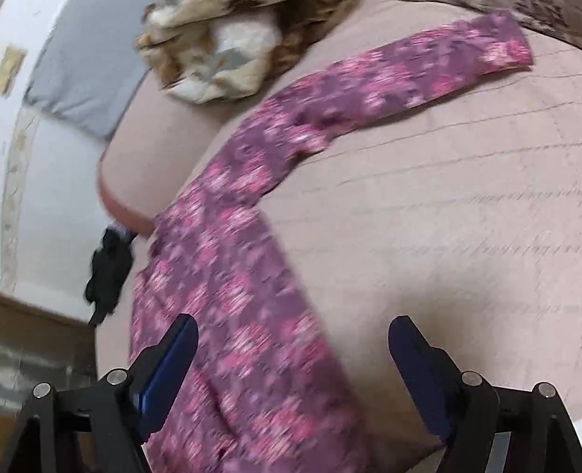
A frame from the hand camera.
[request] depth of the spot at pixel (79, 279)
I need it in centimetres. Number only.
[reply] 103.5
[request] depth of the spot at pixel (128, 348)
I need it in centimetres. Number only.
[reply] 57.1
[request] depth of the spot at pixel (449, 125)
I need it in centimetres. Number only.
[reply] 20.1
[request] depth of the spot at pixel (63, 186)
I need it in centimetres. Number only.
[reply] 77.6
